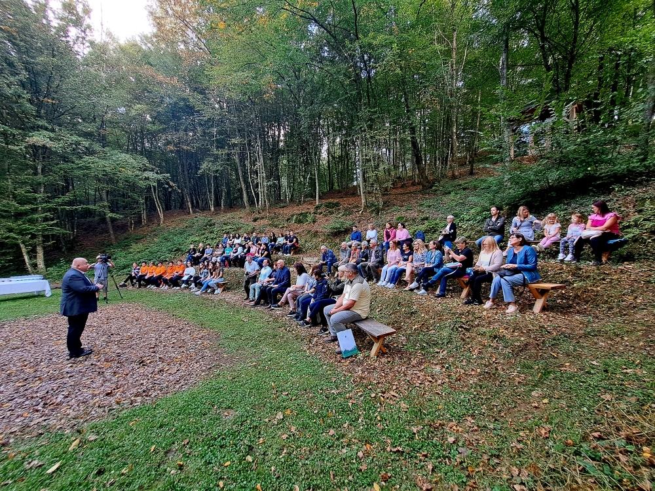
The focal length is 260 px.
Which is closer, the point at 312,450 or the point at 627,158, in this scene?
the point at 312,450

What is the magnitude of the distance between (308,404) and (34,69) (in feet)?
71.6

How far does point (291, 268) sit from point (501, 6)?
36.4 ft

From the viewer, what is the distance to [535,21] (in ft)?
29.2

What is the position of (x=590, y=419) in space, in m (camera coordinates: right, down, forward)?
(2.39, 1.59, 2.37)

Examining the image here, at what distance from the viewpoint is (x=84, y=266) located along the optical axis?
464 cm

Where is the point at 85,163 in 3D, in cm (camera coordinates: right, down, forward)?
(-1415, -477, 1521)

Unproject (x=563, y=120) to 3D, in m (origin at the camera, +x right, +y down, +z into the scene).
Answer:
(5.72, -3.02, 6.30)

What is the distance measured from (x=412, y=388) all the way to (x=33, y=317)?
1018 cm

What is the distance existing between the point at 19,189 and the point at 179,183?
1221cm

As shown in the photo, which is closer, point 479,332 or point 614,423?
point 614,423

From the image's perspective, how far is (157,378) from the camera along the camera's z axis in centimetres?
376

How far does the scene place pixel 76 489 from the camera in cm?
209

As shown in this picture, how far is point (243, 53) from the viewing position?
13070 mm

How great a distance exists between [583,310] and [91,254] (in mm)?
22840

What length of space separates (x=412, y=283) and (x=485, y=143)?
177 inches

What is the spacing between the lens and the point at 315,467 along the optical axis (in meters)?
2.29

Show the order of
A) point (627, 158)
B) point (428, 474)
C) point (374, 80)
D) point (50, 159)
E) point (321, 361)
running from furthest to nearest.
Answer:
point (50, 159) > point (374, 80) > point (627, 158) > point (321, 361) > point (428, 474)

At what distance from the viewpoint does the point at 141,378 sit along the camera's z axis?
3771 millimetres

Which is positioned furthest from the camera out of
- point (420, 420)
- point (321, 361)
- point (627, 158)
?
point (627, 158)

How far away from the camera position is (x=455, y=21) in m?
10.6

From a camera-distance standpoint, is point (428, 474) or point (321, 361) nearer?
point (428, 474)

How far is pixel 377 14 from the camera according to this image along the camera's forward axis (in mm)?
11016
